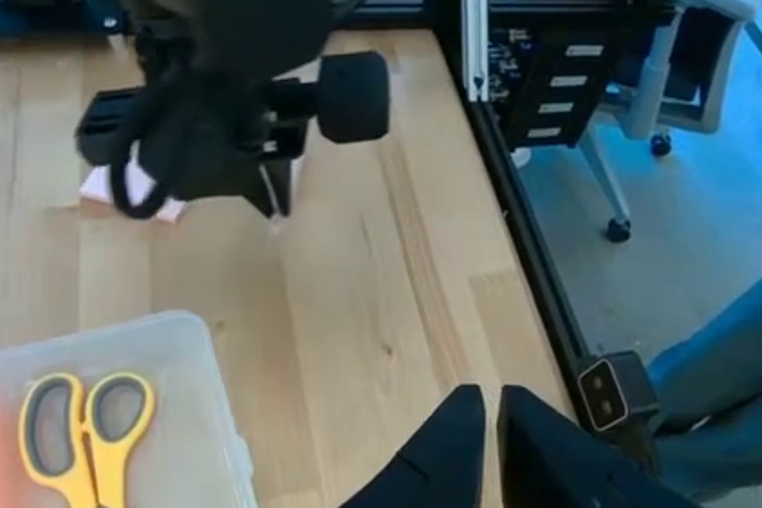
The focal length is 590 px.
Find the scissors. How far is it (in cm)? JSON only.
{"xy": [89, 479], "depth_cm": 34.2}
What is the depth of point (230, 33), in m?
0.232
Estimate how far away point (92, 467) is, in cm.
34.7
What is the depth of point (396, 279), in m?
0.458
